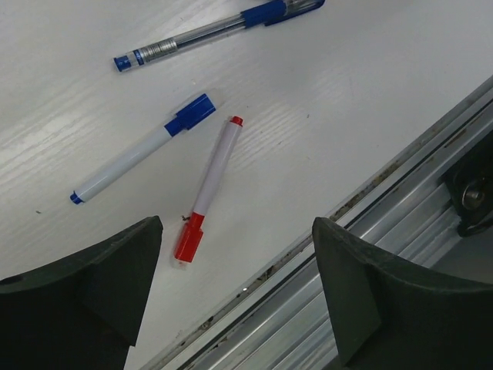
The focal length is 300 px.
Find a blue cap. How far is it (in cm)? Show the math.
Location: (201, 108)
Endpoints: (169, 131), (211, 101)
Span in the image = √((211 − 169)² + (131 − 101)²) = 52 px
Physical span ≈ 3.2 cm
Depth = focal length × physical span ÷ span in the image = 300 × 3.2 ÷ 52 = 18.5 cm
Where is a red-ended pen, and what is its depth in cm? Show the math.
Location: (190, 237)
Endpoints: (181, 261), (238, 117)
Span in the image = √((238 − 181)² + (261 − 117)²) = 155 px
Physical span ≈ 10.5 cm
Depth = focal length × physical span ÷ span in the image = 300 × 10.5 ÷ 155 = 20.3 cm
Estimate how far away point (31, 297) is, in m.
0.063
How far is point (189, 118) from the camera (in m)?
0.189
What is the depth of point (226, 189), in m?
0.218
